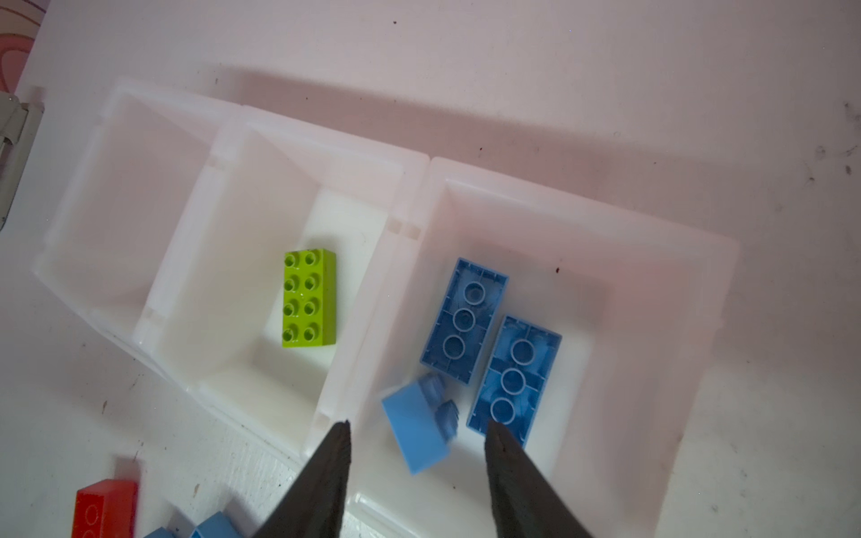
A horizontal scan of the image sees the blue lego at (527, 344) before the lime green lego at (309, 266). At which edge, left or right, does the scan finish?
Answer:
Left
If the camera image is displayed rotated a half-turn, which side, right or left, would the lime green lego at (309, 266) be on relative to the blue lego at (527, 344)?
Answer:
Right
